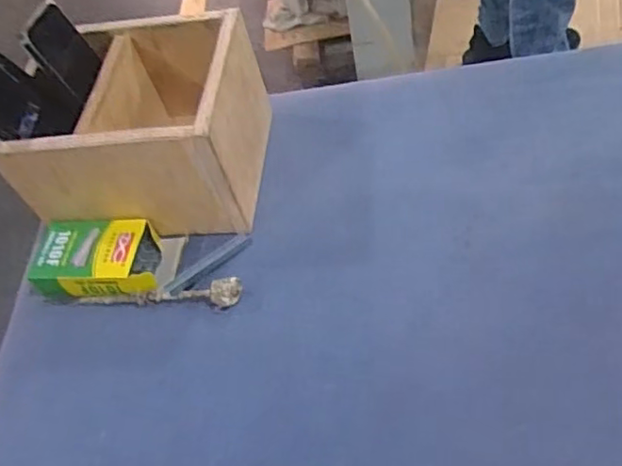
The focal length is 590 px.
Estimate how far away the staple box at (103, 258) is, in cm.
58.3
